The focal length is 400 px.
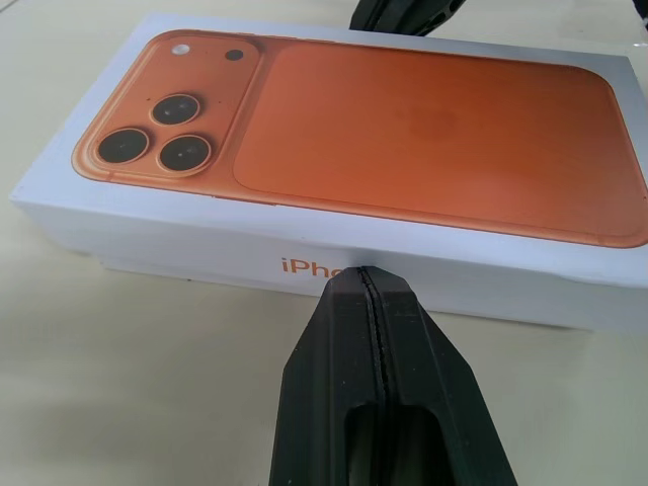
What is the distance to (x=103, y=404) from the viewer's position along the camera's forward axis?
10.9 cm

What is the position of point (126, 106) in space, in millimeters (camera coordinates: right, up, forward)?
(-61, 43, 122)

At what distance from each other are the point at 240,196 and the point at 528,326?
0.094m

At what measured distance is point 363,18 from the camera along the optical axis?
0.502 ft

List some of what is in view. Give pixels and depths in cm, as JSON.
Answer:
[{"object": "lid", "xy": [405, 132], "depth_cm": 11.0}]

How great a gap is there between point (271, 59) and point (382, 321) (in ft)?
0.332

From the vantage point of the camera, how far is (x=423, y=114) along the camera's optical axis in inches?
4.50

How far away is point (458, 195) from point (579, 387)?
2.81 inches

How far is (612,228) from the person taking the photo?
0.094 metres

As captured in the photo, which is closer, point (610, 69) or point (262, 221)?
point (262, 221)

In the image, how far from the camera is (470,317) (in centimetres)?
12.1

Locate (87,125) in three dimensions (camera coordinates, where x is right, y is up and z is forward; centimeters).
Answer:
(-7.0, 3.6, 11.7)

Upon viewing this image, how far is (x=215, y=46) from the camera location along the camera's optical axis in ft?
0.450

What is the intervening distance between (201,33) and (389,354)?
5.22 inches

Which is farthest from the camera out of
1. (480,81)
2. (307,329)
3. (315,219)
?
(480,81)

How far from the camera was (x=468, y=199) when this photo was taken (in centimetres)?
9.7

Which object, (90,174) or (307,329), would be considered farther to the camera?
(90,174)

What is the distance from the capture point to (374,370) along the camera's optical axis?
0.201 feet
